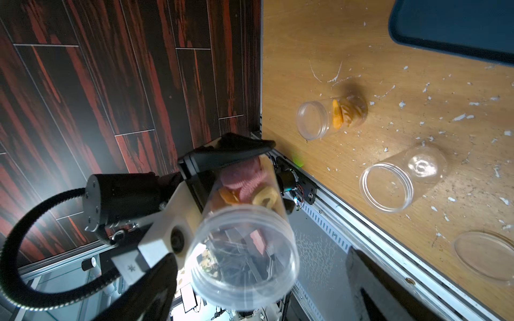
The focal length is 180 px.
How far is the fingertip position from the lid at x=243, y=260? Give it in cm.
Roughly 1.3 cm.
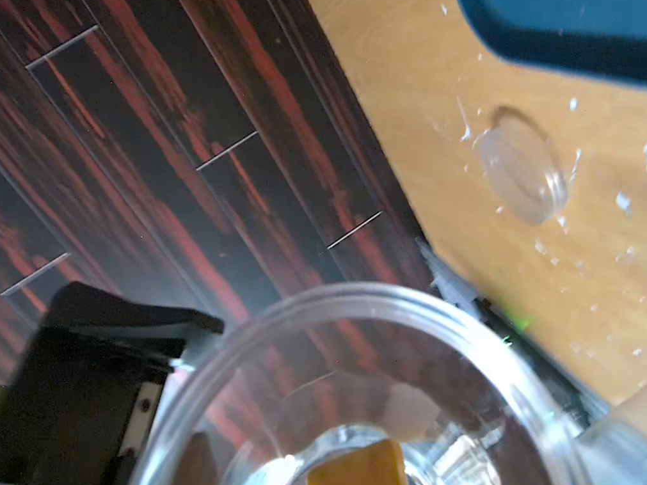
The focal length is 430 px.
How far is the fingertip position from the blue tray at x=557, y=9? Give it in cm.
Roughly 17.7 cm.
